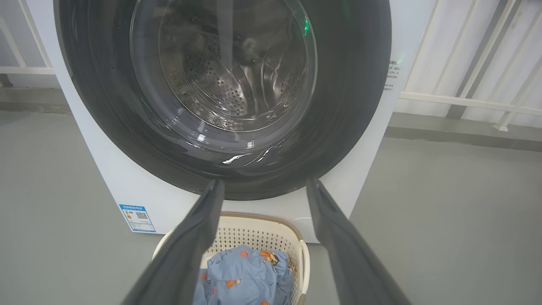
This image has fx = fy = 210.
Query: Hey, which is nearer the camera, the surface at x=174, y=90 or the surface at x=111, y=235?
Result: surface at x=174, y=90
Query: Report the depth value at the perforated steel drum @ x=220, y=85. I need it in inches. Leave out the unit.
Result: 15.1
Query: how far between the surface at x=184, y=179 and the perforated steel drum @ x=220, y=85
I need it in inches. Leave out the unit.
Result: 7.5
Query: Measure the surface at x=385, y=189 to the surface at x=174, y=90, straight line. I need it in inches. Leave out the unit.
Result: 31.1
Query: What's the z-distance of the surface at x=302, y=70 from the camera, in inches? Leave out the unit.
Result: 12.8
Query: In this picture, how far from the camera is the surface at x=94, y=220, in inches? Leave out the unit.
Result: 23.6
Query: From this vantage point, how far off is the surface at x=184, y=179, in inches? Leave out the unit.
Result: 15.8
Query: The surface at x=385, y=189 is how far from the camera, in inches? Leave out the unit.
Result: 31.5
